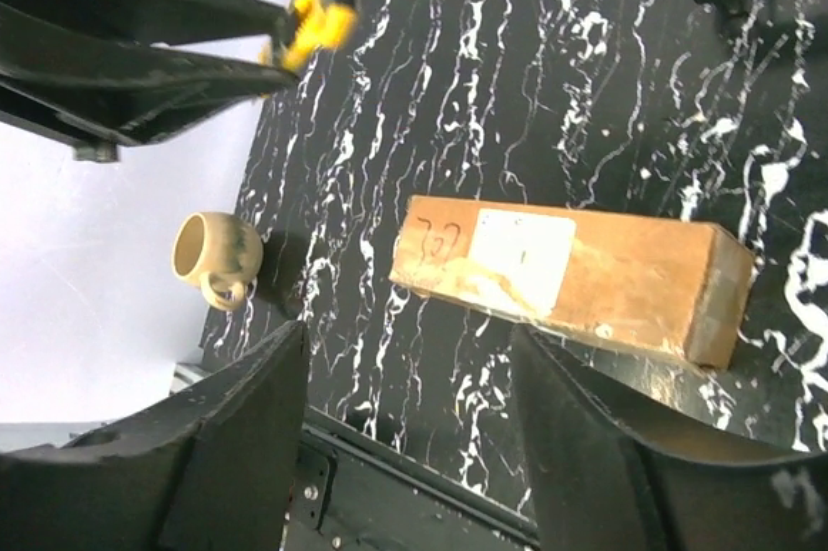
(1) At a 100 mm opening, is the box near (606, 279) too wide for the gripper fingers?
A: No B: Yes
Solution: A
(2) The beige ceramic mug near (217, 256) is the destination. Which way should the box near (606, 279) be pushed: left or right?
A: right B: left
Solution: B
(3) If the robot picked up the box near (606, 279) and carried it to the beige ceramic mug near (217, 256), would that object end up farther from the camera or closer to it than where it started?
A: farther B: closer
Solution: A
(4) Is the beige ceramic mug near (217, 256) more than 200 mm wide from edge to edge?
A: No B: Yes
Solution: A
